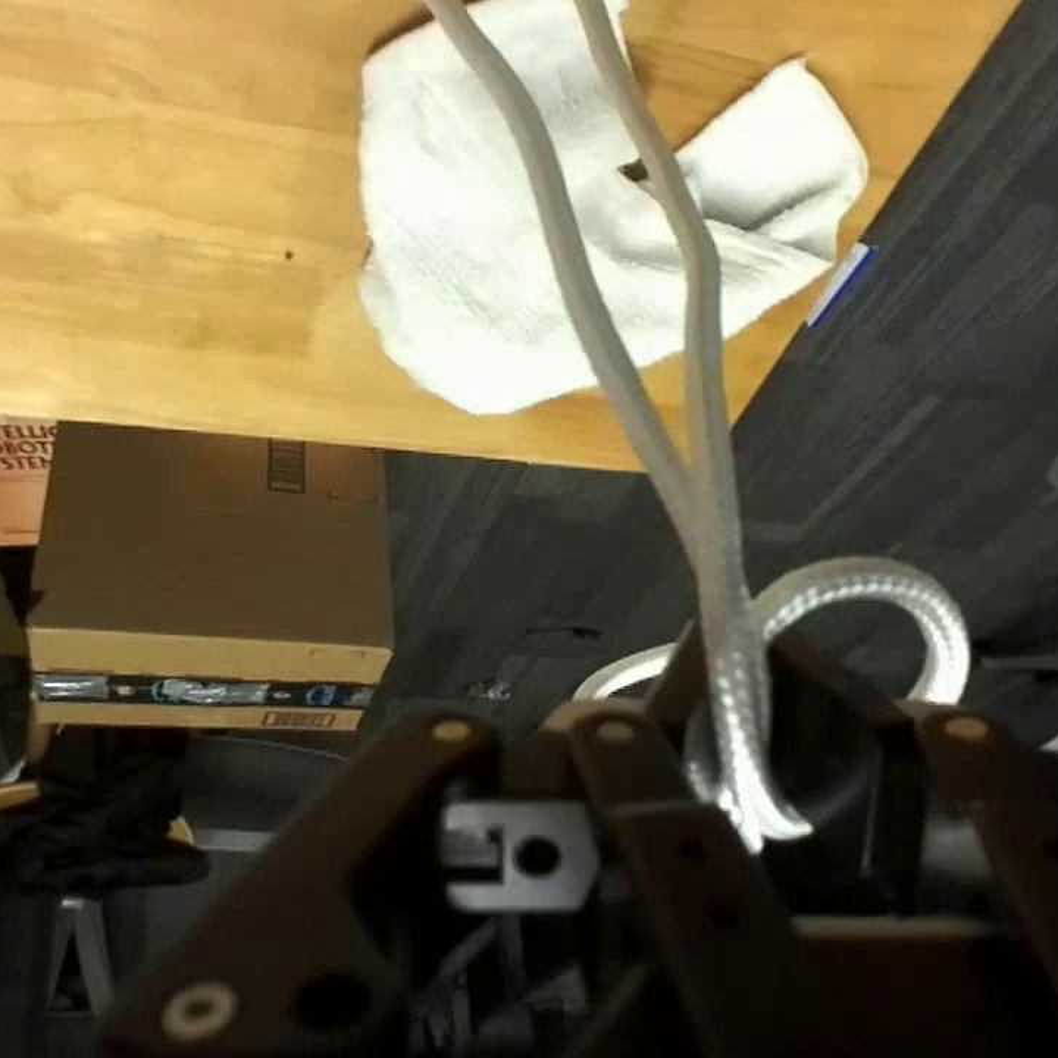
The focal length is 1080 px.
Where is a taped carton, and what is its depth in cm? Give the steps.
Position in the image: (209, 544)
Edge pixels: (35, 573), (388, 582)
Apparent size = √((388 − 35)² + (582 − 573)²) = 353 px
Real size ≈ 32.5 cm
Depth = focal length × real size ÷ apparent size = 1080 × 32.5 ÷ 353 = 99.4 cm
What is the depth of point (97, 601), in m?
0.986
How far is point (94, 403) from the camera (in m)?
0.621
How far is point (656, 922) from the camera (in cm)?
8.8
